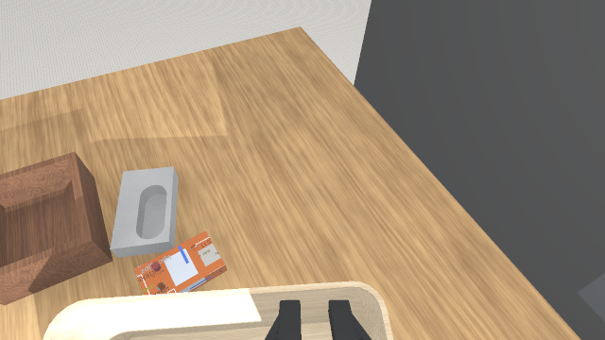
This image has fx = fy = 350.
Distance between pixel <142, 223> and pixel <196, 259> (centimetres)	8.6
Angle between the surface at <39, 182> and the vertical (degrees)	0
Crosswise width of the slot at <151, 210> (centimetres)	3.0
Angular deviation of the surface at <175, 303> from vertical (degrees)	1
